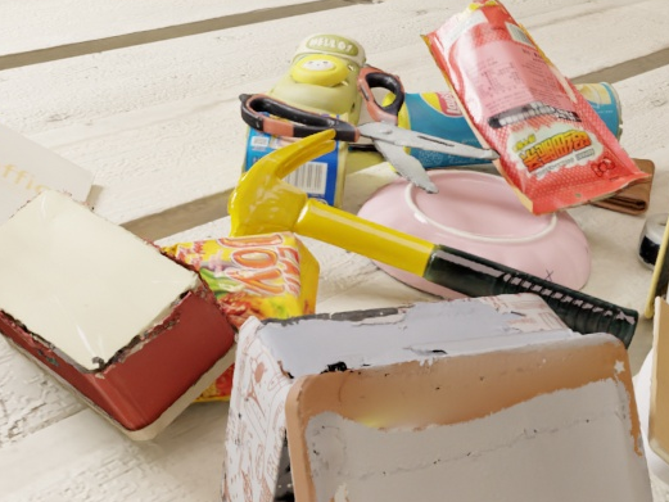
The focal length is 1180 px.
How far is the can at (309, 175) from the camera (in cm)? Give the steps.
Edges: (243, 159), (344, 175)
Real size parallel to the image plane ≈ 8.4 cm
Size in pixels = √((344 - 243)² + (175 - 159)²) = 102 px
Depth = focal length × real size / size in pixels = 1180 × 8.4 / 102 = 97.2 cm
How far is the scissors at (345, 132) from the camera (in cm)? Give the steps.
Edges: (241, 96), (496, 157)
Real size parallel to the image plane ≈ 20.9 cm
Size in pixels = √((496 - 241)² + (157 - 96)²) = 262 px
Depth = focal length × real size / size in pixels = 1180 × 20.9 / 262 = 94.1 cm
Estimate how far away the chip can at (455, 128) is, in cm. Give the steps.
Edges: (397, 125), (622, 114)
Real size parallel to the image plane ≈ 20.3 cm
Size in pixels = √((622 - 397)² + (125 - 114)²) = 225 px
Depth = focal length × real size / size in pixels = 1180 × 20.3 / 225 = 106.5 cm
